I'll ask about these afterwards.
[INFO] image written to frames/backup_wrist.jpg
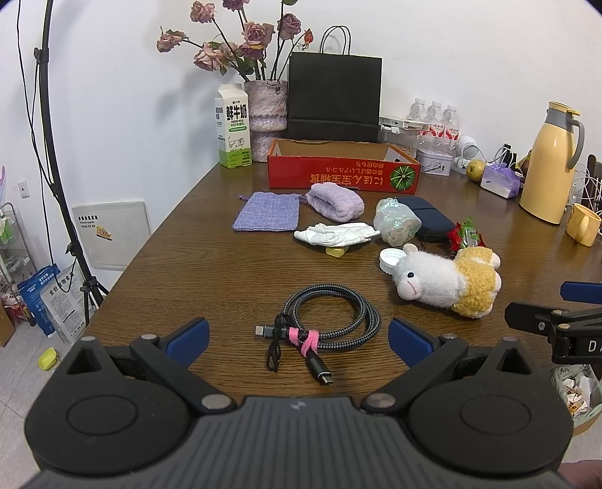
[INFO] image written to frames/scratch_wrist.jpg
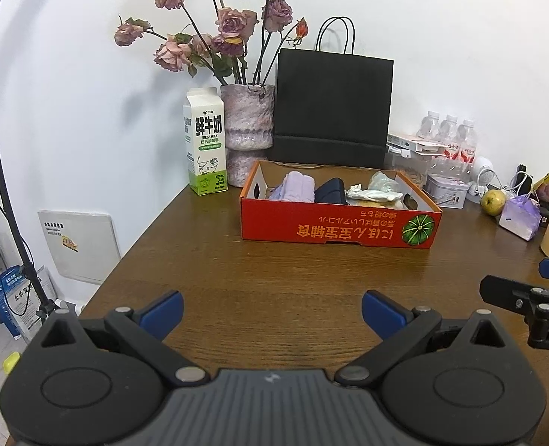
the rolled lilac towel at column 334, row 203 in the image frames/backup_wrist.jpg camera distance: 42 cm
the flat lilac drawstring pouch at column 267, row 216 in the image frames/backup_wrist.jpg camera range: 45 cm
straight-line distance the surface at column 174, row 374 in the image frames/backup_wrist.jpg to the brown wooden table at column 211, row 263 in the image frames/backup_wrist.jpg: 28 cm
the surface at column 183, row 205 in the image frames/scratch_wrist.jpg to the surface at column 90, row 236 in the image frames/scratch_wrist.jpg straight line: 59 cm
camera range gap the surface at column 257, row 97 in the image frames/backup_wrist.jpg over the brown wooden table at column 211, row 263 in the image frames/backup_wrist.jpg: 32 cm
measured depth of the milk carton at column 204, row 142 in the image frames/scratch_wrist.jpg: 55 cm
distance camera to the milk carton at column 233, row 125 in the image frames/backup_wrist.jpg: 66 cm
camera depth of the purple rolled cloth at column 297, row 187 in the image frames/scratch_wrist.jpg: 47 cm
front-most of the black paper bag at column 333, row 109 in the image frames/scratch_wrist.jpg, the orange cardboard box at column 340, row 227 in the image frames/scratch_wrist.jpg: the orange cardboard box
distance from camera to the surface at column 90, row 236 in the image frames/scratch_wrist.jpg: 87 cm
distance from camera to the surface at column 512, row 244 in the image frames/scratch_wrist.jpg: 44 cm
